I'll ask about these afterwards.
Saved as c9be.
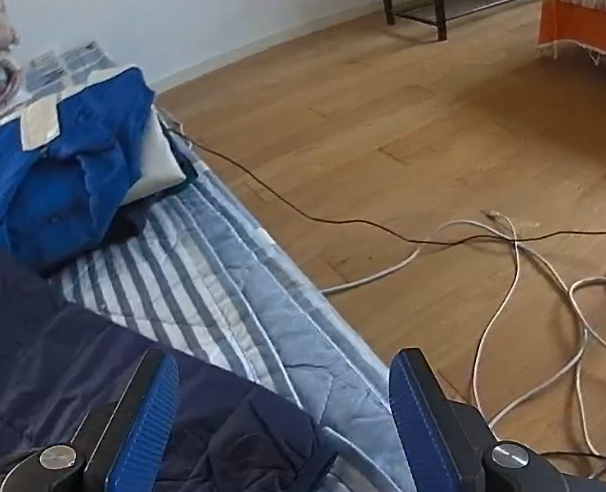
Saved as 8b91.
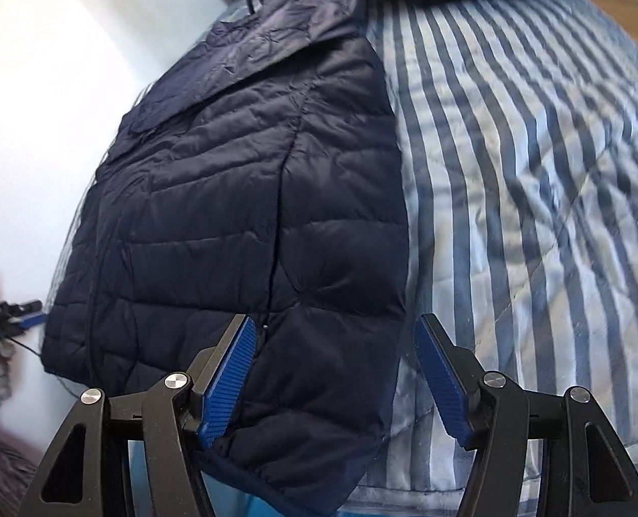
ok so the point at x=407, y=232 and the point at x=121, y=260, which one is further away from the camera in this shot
The point at x=121, y=260.

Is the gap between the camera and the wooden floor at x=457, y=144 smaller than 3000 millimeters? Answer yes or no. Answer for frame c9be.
Yes.

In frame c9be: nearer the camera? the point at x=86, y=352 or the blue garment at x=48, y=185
The point at x=86, y=352.

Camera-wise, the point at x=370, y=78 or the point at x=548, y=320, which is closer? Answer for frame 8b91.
The point at x=548, y=320.

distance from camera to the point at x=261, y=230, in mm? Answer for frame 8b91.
~201 millimeters.

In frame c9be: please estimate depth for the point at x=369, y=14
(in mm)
~2037 millimeters.

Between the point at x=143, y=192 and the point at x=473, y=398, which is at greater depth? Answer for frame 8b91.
The point at x=143, y=192.

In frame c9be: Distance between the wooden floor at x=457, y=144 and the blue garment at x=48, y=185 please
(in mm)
~916 millimeters.

